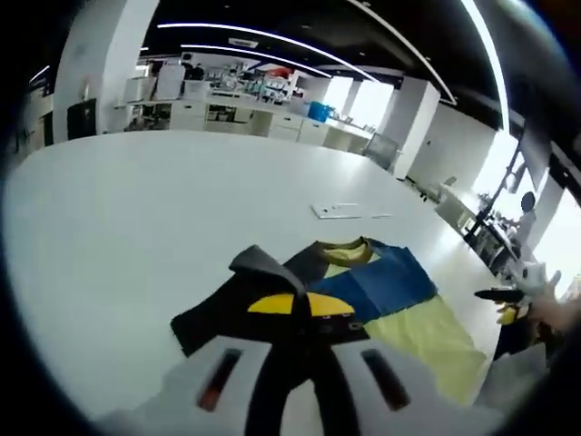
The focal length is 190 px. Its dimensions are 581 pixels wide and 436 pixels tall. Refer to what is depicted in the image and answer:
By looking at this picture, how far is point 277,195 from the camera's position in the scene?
462 mm

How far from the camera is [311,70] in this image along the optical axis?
18.268 feet

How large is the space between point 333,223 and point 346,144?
9.686 ft

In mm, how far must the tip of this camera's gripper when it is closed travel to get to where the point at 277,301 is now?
28

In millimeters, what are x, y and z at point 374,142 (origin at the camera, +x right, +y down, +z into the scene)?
(1216, -1140, 2780)

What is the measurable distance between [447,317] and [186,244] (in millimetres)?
522

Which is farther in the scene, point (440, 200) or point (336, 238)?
point (440, 200)

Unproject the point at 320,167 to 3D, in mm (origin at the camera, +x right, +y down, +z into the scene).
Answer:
(80, -173, 715)

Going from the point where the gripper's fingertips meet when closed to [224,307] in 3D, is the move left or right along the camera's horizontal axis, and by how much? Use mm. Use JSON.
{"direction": "left", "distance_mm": 90}

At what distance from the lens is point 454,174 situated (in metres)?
3.581

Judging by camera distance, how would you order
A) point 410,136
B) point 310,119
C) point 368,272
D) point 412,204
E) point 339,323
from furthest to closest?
point 410,136
point 310,119
point 412,204
point 368,272
point 339,323

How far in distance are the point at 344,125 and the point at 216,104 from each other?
2.296m

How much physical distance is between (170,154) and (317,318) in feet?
1.997

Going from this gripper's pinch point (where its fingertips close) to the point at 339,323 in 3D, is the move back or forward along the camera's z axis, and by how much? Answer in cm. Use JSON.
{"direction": "back", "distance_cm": 5.1}

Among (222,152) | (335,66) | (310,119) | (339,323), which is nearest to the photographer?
(339,323)

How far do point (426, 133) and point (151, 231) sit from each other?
5.358 meters

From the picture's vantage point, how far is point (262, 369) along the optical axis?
0.046m

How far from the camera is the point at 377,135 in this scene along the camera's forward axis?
2767 mm

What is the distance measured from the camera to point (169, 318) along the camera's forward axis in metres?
0.166

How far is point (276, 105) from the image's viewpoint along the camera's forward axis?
8.644ft

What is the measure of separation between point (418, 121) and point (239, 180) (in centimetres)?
468.3

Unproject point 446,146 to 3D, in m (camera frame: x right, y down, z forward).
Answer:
(3.844, -1.728, 3.694)

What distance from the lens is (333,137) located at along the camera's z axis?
286.4 cm

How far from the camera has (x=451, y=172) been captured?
364.0cm

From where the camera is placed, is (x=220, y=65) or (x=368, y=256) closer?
(x=368, y=256)

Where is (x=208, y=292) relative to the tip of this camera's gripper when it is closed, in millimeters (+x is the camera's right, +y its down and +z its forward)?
(-117, 54, 94)

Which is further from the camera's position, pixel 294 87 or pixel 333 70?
pixel 333 70
